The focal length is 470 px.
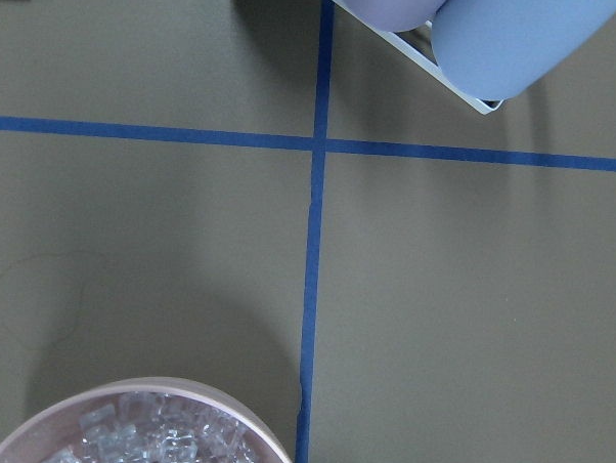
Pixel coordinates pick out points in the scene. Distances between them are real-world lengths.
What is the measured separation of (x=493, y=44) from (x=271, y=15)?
0.168 m

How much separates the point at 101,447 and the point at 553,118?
41.0 centimetres

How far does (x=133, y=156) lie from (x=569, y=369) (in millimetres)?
381

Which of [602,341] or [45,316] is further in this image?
[602,341]

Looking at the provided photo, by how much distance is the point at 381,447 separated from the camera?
0.372m

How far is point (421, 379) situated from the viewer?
37.4 centimetres

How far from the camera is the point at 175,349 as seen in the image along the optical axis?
35.5 centimetres

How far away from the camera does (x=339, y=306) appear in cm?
36.6

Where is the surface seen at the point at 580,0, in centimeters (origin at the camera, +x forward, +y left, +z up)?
(21.9, -12.7, 10.8)

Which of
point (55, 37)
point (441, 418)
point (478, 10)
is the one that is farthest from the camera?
point (441, 418)

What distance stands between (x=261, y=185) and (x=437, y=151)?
0.139 metres

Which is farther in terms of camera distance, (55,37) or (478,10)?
(55,37)

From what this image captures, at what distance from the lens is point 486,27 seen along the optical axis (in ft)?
0.856

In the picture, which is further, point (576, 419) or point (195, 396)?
point (576, 419)

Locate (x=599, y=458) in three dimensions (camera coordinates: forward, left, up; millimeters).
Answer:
(390, -239, -186)

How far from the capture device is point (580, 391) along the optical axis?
38.7 centimetres

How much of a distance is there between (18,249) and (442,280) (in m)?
0.318

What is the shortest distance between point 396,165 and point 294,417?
0.687 ft

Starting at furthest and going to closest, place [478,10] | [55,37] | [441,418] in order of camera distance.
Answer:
1. [441,418]
2. [55,37]
3. [478,10]

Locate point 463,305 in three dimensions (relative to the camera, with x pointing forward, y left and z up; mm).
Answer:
(375, -122, -59)

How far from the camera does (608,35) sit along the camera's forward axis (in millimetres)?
379

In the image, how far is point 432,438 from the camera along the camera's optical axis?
0.376 meters

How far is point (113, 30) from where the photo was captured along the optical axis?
0.343 m
